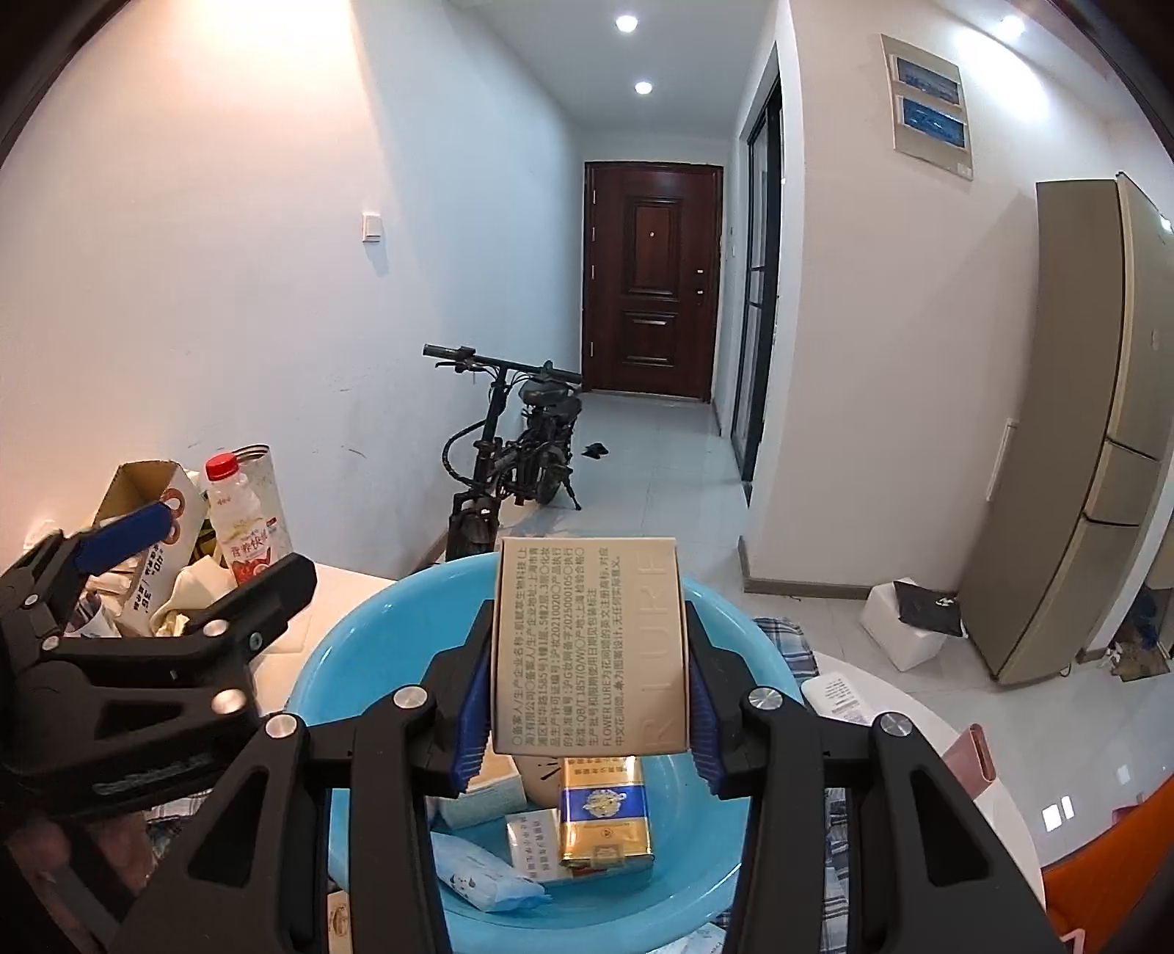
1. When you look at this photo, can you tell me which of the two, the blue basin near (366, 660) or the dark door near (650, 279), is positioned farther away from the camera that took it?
the dark door
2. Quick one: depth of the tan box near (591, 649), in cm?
9.4 centimeters
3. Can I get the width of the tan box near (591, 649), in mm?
43 millimeters
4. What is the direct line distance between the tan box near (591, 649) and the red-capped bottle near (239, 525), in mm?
463 millimeters
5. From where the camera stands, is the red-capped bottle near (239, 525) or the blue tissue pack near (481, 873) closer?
the blue tissue pack
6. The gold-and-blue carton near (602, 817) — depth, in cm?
22.1 centimeters
